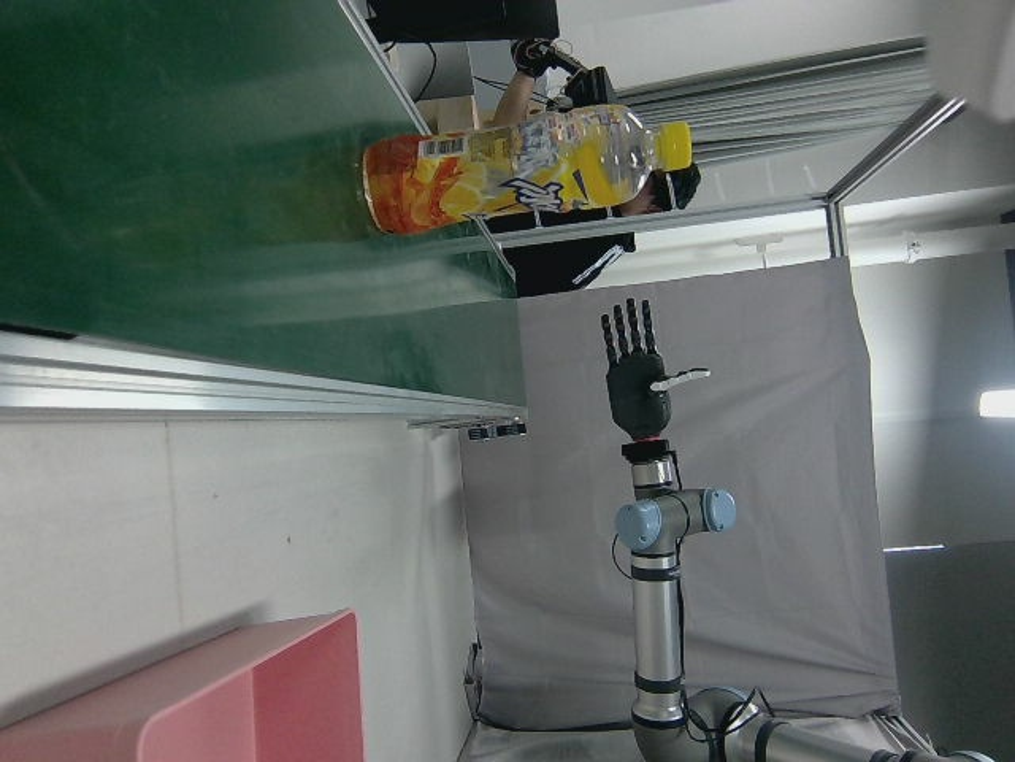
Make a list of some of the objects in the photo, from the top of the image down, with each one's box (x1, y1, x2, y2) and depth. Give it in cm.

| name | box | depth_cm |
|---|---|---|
| plastic drink bottle | [363, 105, 691, 233] | 49.5 |
| gray curtain | [462, 260, 898, 730] | 162.7 |
| pink plastic bin | [0, 611, 365, 762] | 66.8 |

